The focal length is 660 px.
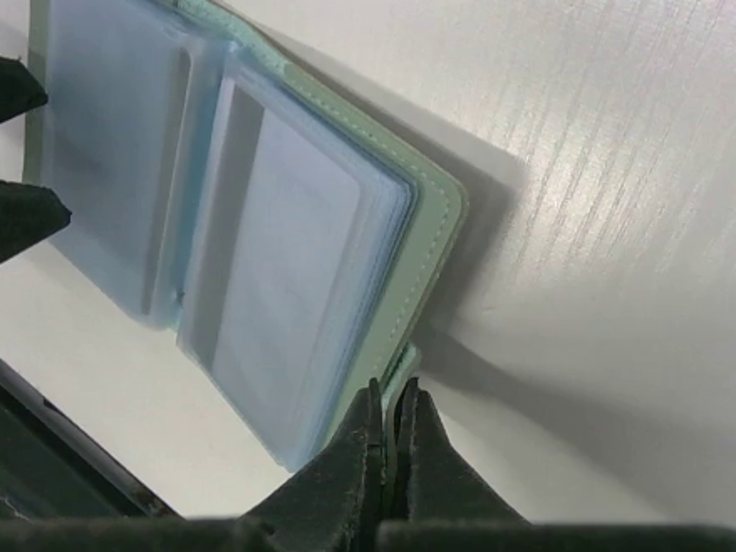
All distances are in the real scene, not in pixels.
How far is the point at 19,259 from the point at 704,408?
0.861 ft

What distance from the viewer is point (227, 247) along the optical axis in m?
0.177

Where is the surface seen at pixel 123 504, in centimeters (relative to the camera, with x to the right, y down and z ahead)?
(-11.2, 10.5, 30.5)

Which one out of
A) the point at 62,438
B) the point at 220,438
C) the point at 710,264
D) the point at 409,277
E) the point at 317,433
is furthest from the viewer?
the point at 62,438

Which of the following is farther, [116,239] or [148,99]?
[116,239]

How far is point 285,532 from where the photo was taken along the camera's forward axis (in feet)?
0.239

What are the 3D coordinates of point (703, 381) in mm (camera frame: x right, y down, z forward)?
(68, 21, 126)

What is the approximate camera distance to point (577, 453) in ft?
0.486

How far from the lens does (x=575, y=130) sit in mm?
129

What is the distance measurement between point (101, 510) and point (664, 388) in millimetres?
275

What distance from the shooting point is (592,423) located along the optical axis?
144mm

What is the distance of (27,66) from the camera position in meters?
0.225

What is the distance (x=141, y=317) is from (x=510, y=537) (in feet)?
0.651

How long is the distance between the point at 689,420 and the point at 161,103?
14.9 cm

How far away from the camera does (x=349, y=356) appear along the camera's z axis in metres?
0.155

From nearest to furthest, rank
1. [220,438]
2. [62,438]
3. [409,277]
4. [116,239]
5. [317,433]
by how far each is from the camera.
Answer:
[409,277] → [317,433] → [116,239] → [220,438] → [62,438]

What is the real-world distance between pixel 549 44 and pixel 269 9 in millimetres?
73

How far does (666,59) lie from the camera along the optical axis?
115mm

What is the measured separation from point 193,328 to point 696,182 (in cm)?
14.1

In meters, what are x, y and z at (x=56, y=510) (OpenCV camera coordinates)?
(-0.159, 0.120, 0.341)

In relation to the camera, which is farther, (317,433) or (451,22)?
(317,433)

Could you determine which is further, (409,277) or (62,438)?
(62,438)

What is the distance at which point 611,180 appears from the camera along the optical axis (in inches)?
4.99
